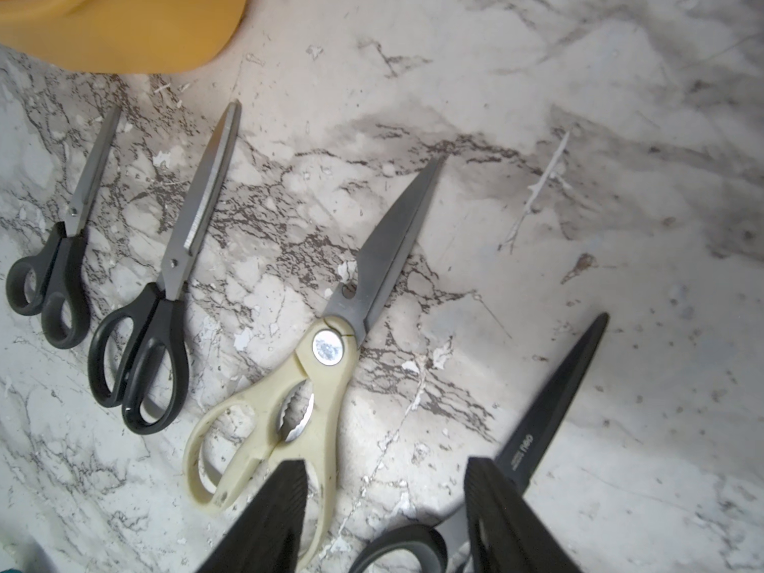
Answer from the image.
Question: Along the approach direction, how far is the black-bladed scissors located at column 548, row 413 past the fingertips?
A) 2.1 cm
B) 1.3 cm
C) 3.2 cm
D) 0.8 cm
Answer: C

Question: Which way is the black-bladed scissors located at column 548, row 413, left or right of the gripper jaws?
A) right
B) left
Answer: A

